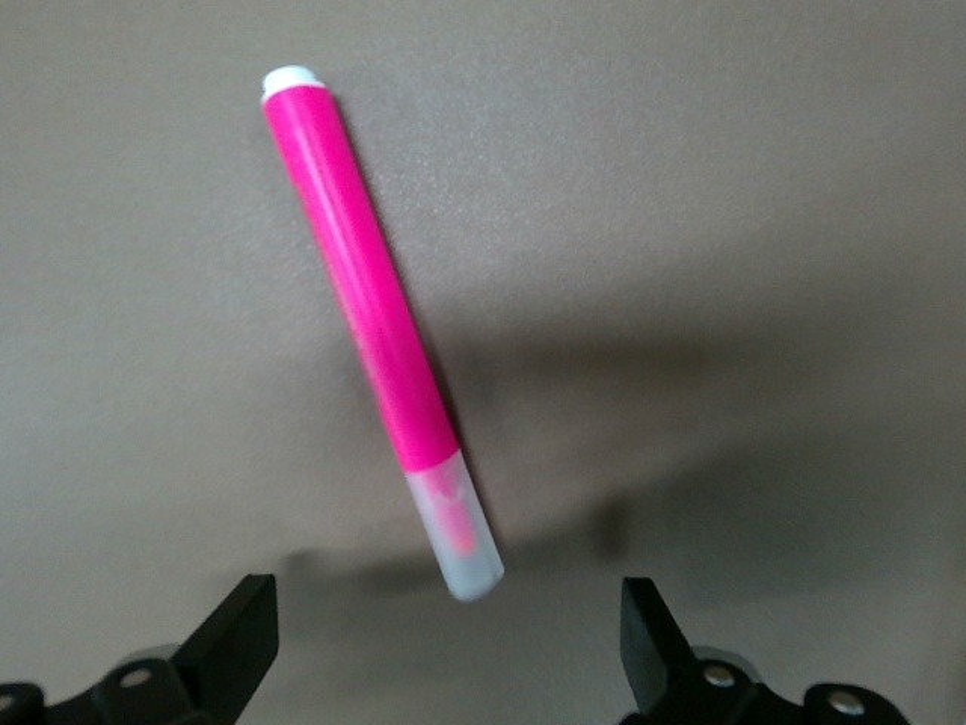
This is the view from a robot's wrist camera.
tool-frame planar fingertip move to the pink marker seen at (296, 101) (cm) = left 3.2 / up 12.4
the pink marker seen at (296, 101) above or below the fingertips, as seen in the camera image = above
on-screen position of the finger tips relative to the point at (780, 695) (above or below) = above
